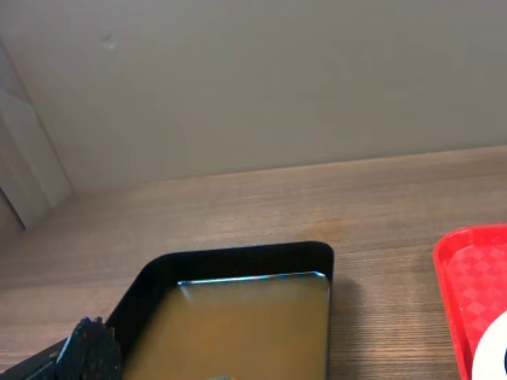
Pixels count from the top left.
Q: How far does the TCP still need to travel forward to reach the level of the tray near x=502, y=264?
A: 22.5 cm.
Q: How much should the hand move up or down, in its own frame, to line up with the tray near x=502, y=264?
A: Go 13.2 cm down.
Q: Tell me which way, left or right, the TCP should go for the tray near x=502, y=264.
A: Right, no doubt.
